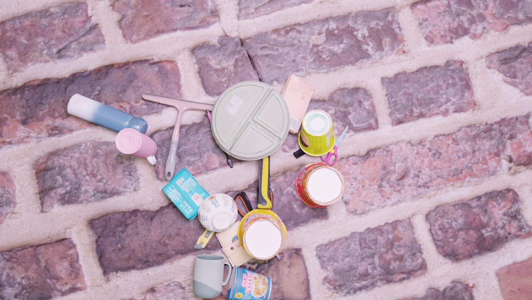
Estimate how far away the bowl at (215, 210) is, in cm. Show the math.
Opposite edges: (198, 212), (237, 212)
Physical span parallel to the image plane: about 11.2 cm
Span in pixels = 237 - 198 = 39 px
Focal length: about 380 px
Distance from the camera = focal length * physical span / span in pixels = 380 * 11.2 / 39 = 109.1 cm
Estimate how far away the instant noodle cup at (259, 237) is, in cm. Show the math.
Opposite edges: (262, 208), (262, 259)
Physical span parallel to the image plane: about 14.2 cm
Span in pixels = 259 - 208 = 51 px
Distance from the camera = focal length * physical span / span in pixels = 380 * 14.2 / 51 = 105.8 cm
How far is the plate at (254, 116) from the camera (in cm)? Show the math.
Opposite edges: (249, 80), (249, 160)
Physical span parallel to the image plane: about 22.6 cm
Span in pixels = 160 - 80 = 80 px
Distance from the camera = focal length * physical span / span in pixels = 380 * 22.6 / 80 = 107.3 cm
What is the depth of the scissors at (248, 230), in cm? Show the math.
Opposite edges: (239, 192), (277, 256)
Physical span parallel to the image plane: about 21.8 cm
Span in pixels = sqrt((277 - 239)^2 + (256 - 192)^2) = 74 px
Distance from the camera = focal length * physical span / span in pixels = 380 * 21.8 / 74 = 111.9 cm
